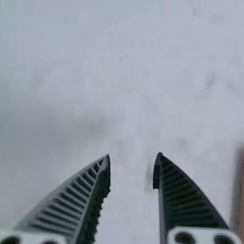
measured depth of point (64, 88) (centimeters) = 16.3
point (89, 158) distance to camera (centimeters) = 16.0
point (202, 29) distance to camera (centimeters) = 17.5
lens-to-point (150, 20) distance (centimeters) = 17.2
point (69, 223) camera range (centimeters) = 8.2
